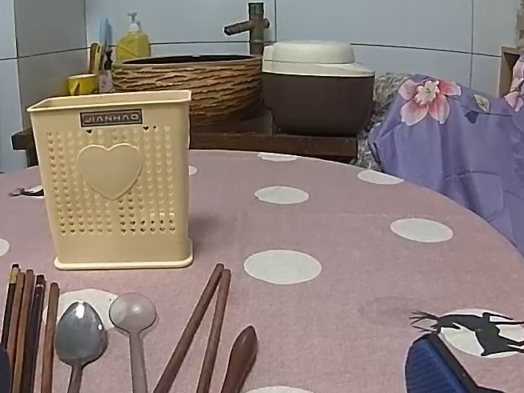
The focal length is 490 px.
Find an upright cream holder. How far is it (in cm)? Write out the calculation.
Position in the image: (119, 179)
Endpoints: (43, 181), (187, 178)
Span in the image = √((187 - 43)² + (181 - 178)²) = 144 px
Actual span ≈ 13.0 cm
Distance = focal length · actual span / span in the image = 490 · 13.0 / 144 = 44.2 cm
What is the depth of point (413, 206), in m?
0.581
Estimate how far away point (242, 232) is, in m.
0.529
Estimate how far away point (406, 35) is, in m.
1.287
